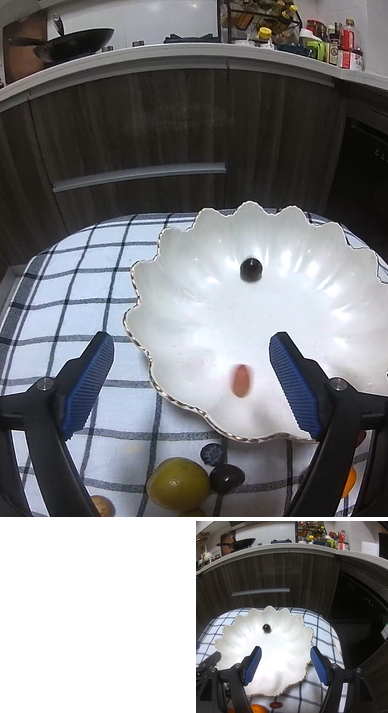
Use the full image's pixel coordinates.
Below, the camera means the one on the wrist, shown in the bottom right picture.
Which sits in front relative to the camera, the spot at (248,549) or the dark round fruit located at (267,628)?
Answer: the dark round fruit located at (267,628)
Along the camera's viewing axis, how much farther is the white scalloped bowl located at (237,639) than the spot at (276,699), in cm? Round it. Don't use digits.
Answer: twelve centimetres
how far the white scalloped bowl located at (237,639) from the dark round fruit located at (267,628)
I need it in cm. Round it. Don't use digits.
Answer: eleven centimetres
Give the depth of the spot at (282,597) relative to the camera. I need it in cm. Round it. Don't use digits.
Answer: seventy-nine centimetres
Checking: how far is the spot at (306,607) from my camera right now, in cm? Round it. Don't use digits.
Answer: eighty-seven centimetres
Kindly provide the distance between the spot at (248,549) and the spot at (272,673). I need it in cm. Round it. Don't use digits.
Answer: seventy-six centimetres
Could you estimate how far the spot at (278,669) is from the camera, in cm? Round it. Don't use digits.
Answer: twenty-one centimetres
